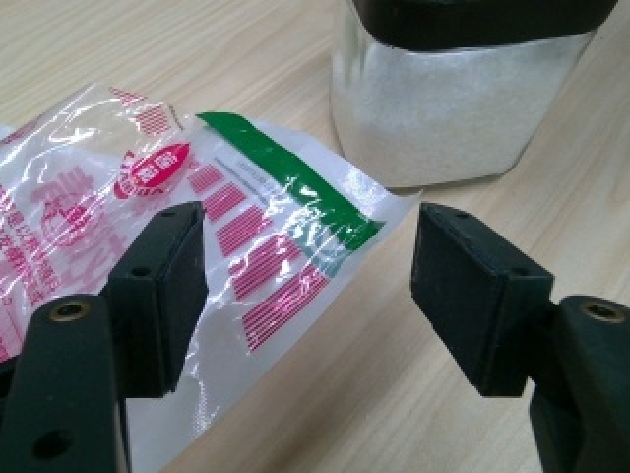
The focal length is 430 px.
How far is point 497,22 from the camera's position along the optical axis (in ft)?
0.383

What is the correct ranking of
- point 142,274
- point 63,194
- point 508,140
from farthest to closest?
point 508,140, point 63,194, point 142,274

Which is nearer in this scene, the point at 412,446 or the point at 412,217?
the point at 412,446

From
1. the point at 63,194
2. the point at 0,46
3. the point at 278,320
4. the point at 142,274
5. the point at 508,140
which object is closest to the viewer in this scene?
the point at 142,274

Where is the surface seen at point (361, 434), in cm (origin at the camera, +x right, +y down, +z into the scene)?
(1.4, 5.9, 12.9)

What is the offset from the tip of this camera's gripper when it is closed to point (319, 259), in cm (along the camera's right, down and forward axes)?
(0.0, -0.1, 0.4)

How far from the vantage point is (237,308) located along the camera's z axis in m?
0.111

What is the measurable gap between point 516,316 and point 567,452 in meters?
0.021

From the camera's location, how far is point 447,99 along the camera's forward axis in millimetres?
141

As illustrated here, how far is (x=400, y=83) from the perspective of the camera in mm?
135

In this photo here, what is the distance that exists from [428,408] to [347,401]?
25mm

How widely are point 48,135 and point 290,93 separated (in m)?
0.118

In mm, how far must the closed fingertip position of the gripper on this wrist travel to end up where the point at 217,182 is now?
45

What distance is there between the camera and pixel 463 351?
8.5cm

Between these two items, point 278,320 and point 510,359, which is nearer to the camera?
point 510,359

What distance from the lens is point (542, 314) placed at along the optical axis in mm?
75

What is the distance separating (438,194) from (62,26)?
246 millimetres

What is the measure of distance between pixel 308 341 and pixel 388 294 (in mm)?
34

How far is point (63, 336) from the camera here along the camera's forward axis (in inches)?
2.36

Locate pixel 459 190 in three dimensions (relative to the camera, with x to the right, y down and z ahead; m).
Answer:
(0.060, -0.019, 0.182)

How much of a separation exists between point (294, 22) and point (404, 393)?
0.215 m

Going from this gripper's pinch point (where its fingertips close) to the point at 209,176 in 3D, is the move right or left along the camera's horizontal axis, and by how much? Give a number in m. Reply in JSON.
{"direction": "left", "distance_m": 0.035}

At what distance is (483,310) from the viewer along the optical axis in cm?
7.7

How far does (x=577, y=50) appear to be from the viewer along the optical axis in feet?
0.432

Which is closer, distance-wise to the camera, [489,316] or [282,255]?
[489,316]

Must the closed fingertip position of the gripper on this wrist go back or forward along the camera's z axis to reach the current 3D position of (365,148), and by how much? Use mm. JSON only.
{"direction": "forward", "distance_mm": 50}

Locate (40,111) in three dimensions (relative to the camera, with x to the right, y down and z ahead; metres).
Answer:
(-0.141, -0.064, 0.208)
